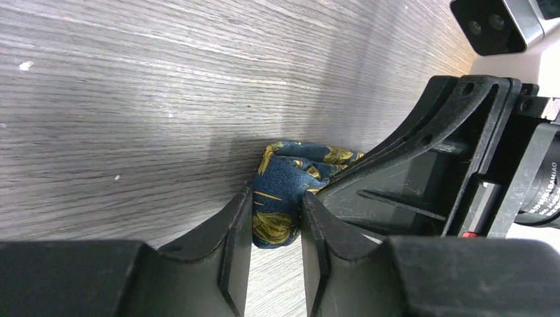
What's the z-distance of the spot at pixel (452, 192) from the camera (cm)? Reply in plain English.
Seen from the camera, the spot at pixel (452, 192) lies at a depth of 15.4 cm.
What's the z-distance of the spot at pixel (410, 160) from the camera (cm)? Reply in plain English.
Seen from the camera, the spot at pixel (410, 160) lies at a depth of 15.9 cm.
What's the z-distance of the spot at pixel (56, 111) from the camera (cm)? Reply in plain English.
Seen from the camera, the spot at pixel (56, 111) lies at a depth of 9.1 cm.
